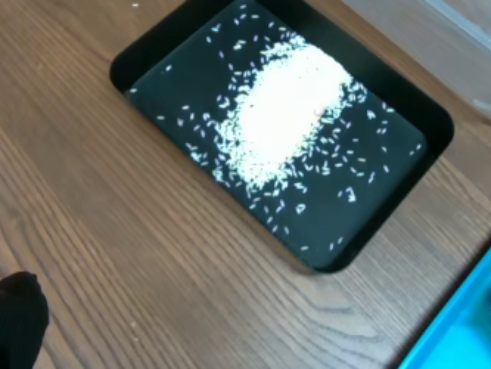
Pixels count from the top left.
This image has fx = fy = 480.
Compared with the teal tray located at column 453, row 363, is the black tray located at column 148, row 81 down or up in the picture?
Up.
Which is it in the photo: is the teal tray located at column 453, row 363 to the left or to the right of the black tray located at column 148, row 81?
Right.
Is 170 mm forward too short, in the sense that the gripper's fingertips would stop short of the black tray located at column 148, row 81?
Yes.
